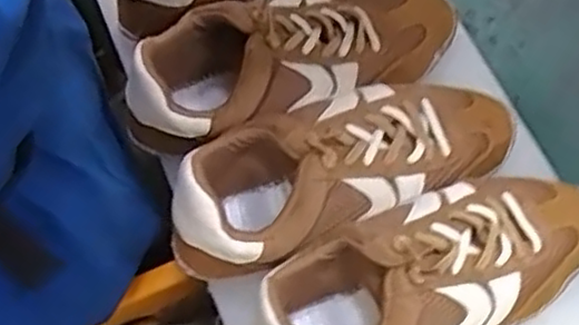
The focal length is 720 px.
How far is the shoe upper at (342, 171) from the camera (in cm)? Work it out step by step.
Edge pixels: (173, 251), (507, 108)
Actual size ≈ 22.8 cm
Apparent size = √((507 − 173)² + (251 − 108)²) = 363 px
Distance from the camera = focal length × actual size ÷ apparent size = 720 × 22.8 ÷ 363 = 45.2 cm
